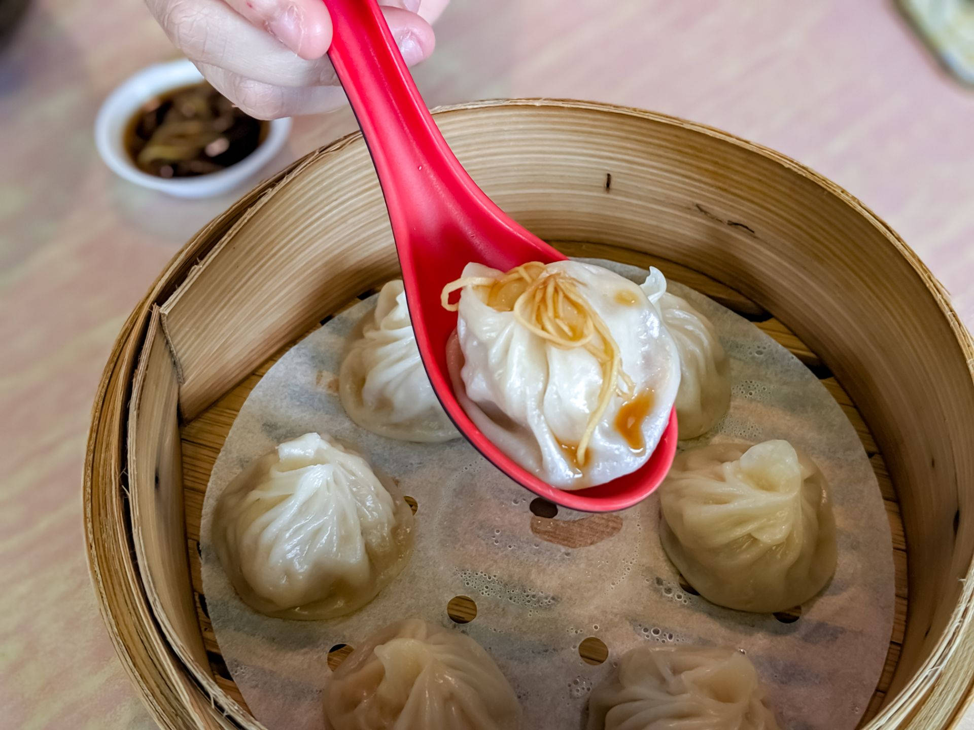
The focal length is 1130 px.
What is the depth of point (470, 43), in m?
0.570
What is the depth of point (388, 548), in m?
0.392
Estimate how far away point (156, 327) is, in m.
0.363
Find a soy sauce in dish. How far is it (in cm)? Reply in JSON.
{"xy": [191, 134], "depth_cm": 49.1}
